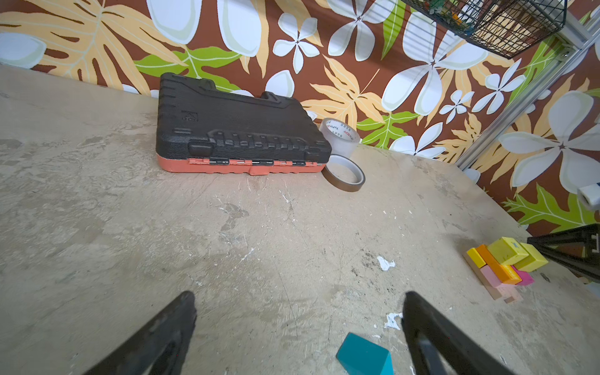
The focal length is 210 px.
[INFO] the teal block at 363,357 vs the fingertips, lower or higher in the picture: Lower.
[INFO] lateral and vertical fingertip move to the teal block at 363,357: 62 millimeters to the right, 133 millimeters down.
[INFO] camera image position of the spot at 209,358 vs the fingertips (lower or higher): Lower.
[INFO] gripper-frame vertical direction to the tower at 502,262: Down.
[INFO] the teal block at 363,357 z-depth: 195 millimeters.
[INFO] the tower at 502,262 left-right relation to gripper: Right.
